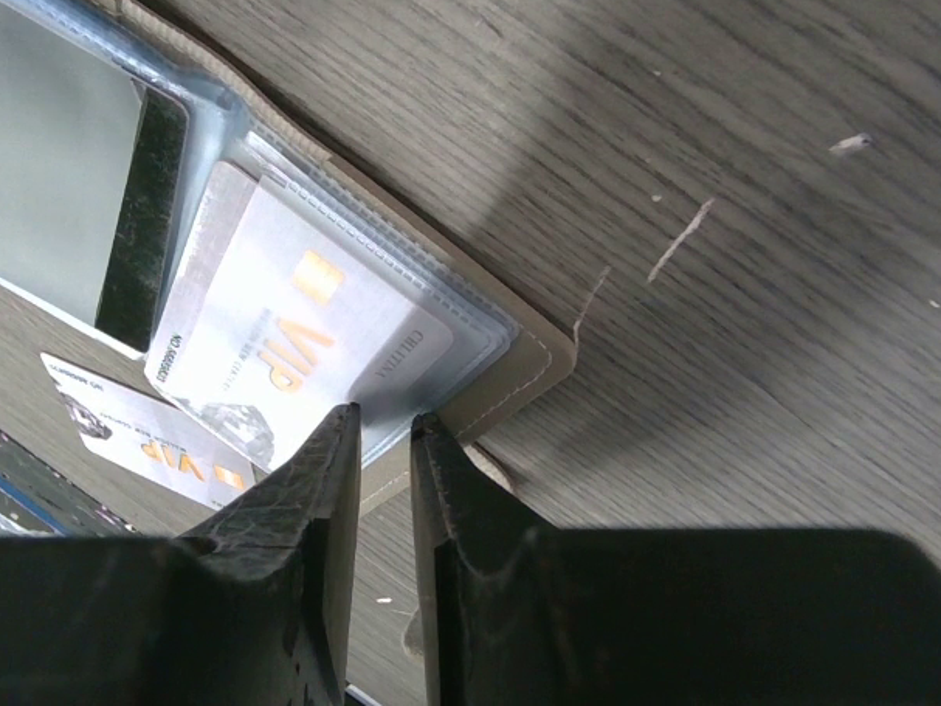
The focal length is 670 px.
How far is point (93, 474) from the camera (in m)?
0.280
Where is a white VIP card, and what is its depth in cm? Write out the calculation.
Location: (301, 340)
Edge pixels: (210, 281), (394, 420)
Apparent size = sqrt((394 - 210)**2 + (420 - 281)**2) = 231 px
Actual size ~ 5.0 cm
Distance from the camera = focal length * actual size / apparent size = 670 * 5.0 / 231 = 14.5 cm
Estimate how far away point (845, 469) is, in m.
0.113
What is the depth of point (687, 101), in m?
0.088
